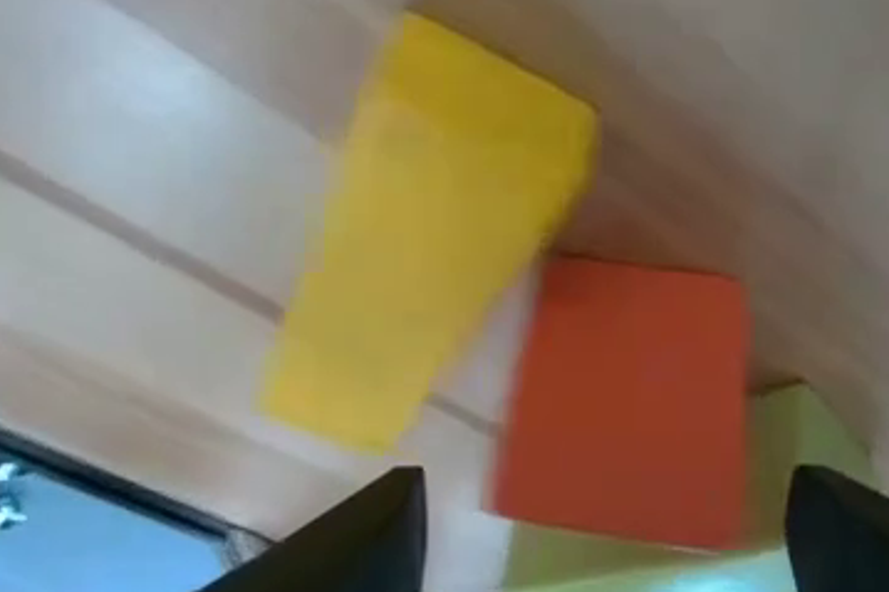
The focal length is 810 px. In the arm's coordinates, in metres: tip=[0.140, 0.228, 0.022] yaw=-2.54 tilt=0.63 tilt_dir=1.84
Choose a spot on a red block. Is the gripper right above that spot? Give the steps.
Red block: at (627, 402)
Spot straight below the gripper: (608, 505)
Error right in the image: about 0.000 m
Error up in the image: about 0.007 m
Image right, in the arm's axes = (cos(yaw), sin(yaw)) = (cos(-2.54), sin(-2.54)) = (-0.824, -0.566)
Image up, in the arm's axes = (-sin(yaw), cos(yaw)) = (0.566, -0.824)
Move = error right * image right + error up * image up = 0.000 * (-0.824, -0.566) + 0.007 * (0.566, -0.824) = (0.004, -0.006) m
Goal = tip + move = (0.140, 0.228) + (0.004, -0.006) = (0.144, 0.222) m
Length of the move = sqrt(0.004^2 + (-0.006)^2) = 0.007 m
Lined up (within 0.02 m)? 0.007 < 0.02, so yes
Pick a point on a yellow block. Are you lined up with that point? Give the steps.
Yellow block: at (429, 229)
Spot straight below the gripper: (608, 505)
Error right in the image: about -0.028 m
Error up in the image: about 0.029 m
Image right, in the arm's axes = (cos(yaw), sin(yaw)) = (cos(-2.54), sin(-2.54)) = (-0.824, -0.566)
Image up, in the arm's axes = (-sin(yaw), cos(yaw)) = (0.566, -0.824)
Move = error right * image right + error up * image up = -0.028 * (-0.824, -0.566) + 0.029 * (0.566, -0.824) = (0.039, -0.008) m
Goal = tip + move = (0.140, 0.228) + (0.039, -0.008) = (0.179, 0.220) m
Length of the move = sqrt(0.039^2 + (-0.008)^2) = 0.040 m
Lined up (within 0.02 m)? 0.040 >= 0.02, so no
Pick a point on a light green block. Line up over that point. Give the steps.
Light green block: at (815, 447)
Spot straight below the gripper: (608, 505)
Error right in the image: about 0.033 m
Error up in the image: about -0.016 m, after correcting for the viewing angle (in raw pixels, the point is above the landing spot)
Image right, in the arm's axes = (cos(yaw), sin(yaw)) = (cos(-2.54), sin(-2.54)) = (-0.824, -0.566)
Image up, in the arm's axes = (-sin(yaw), cos(yaw)) = (0.566, -0.824)
Move = error right * image right + error up * image up = 0.033 * (-0.824, -0.566) + (-0.016) * (0.566, -0.824) = (-0.036, -0.005) m
Goal = tip + move = (0.140, 0.228) + (-0.036, -0.005) = (0.104, 0.223) m
Length of the move = sqrt((-0.036)^2 + (-0.005)^2) = 0.036 m
Lined up already (within 0.02 m)? 0.036 >= 0.02, so no
